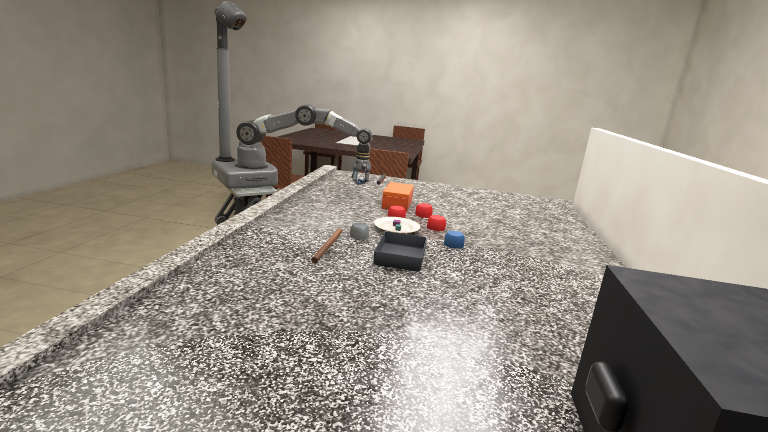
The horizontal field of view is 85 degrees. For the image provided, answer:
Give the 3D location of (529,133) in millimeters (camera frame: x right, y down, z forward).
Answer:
(1879, -1065, 5424)

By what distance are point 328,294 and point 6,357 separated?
23.58 inches

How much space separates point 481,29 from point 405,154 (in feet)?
8.570

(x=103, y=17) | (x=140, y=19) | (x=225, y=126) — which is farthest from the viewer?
(x=140, y=19)

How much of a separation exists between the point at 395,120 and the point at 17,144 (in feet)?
13.571

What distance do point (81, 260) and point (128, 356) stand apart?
2.953m

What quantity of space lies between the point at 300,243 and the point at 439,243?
469 millimetres

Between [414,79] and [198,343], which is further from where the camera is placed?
[414,79]

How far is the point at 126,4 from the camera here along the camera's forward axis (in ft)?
17.276

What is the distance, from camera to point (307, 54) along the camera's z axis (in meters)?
5.637

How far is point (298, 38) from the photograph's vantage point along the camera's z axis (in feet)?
18.366

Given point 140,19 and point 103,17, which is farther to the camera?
point 140,19

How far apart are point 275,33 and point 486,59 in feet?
9.207

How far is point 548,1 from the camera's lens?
4.961 metres

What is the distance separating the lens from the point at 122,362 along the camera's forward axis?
74.3 centimetres

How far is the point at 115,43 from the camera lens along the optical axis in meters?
5.186

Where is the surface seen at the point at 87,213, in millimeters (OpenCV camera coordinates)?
(-2841, -24, 4024)

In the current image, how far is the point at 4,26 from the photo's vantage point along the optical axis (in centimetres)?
392.9

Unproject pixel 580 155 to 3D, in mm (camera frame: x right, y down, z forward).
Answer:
(2522, -776, 5391)

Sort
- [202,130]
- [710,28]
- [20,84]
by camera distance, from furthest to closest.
[202,130] > [710,28] > [20,84]

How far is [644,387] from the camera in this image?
1.712 feet

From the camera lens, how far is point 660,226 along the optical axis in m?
1.211
